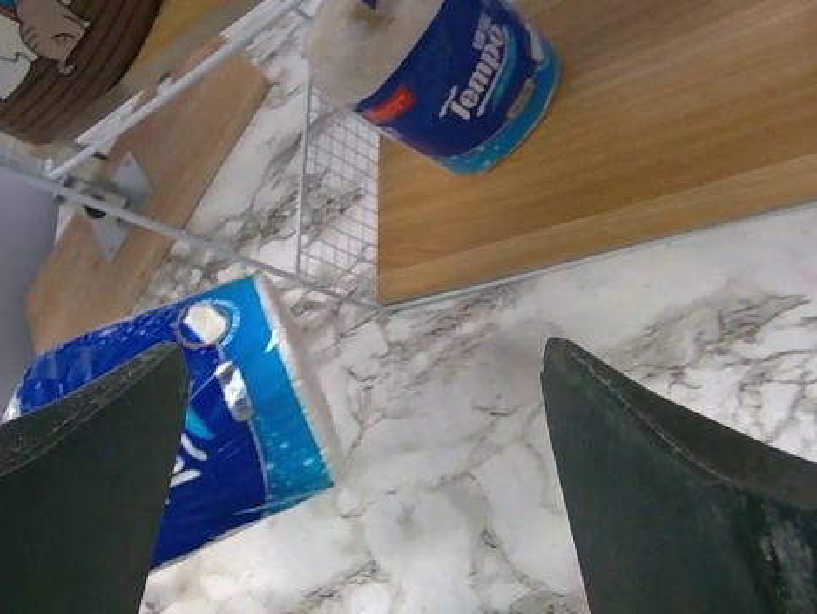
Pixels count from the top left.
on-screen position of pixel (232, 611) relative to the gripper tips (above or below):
Below
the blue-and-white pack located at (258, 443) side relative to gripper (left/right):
Left
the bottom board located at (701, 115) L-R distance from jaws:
Right by 16.8 cm
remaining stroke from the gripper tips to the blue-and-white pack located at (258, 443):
4.4 cm
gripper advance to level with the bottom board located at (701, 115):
20.4 cm
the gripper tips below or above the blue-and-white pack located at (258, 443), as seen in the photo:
Above
